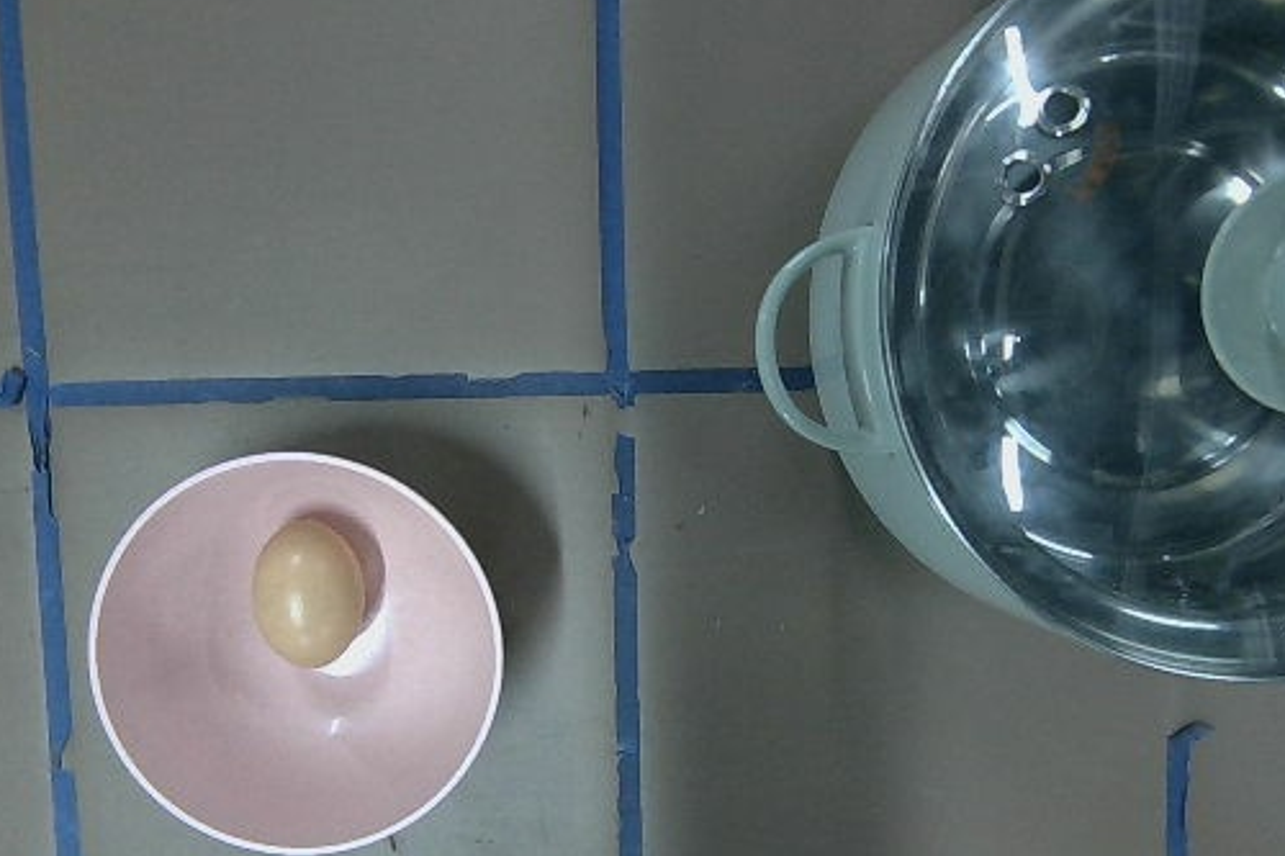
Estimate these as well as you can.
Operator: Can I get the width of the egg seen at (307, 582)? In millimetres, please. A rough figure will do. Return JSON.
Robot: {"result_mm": 43}
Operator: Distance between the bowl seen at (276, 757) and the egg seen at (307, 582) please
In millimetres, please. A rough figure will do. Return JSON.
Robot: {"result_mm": 73}
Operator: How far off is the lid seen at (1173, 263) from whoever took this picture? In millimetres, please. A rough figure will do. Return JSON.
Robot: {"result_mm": 452}
